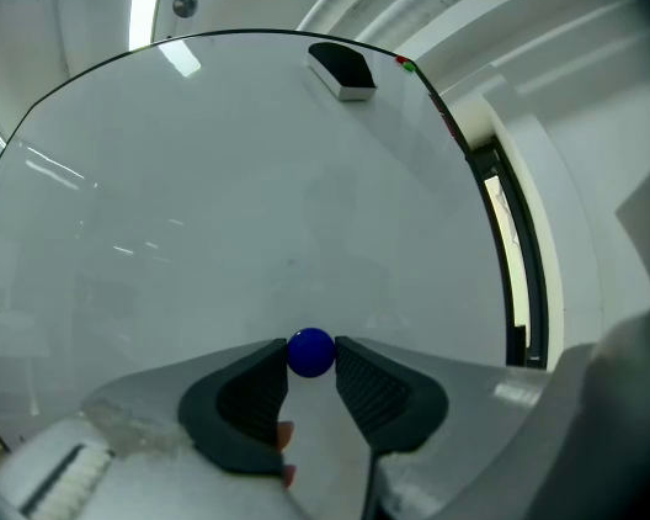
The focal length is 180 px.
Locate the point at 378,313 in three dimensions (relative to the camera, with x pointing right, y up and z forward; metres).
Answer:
(0.042, -0.042, 0.142)

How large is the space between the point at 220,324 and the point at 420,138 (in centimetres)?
29.3

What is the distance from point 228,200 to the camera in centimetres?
12.8

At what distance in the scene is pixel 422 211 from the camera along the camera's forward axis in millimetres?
174

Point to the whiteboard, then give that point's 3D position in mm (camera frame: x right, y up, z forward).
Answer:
(214, 208), at (-84, 38, 124)

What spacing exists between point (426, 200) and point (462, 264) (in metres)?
0.076

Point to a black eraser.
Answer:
[344,67]

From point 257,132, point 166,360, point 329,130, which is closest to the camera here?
point 166,360

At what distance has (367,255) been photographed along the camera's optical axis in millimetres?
149

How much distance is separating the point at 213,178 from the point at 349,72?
207 mm

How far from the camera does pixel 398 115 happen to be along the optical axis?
0.201 metres

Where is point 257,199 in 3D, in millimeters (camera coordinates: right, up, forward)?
(-52, 48, 134)

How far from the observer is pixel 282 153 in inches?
5.78

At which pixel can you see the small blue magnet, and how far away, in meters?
(309, 350), 0.105 meters

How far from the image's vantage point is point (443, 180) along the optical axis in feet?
0.635

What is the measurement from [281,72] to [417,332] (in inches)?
13.26

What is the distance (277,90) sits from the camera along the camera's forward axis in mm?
162

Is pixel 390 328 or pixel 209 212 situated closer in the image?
pixel 209 212

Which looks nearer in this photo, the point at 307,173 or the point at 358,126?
the point at 307,173

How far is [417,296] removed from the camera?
0.154 metres
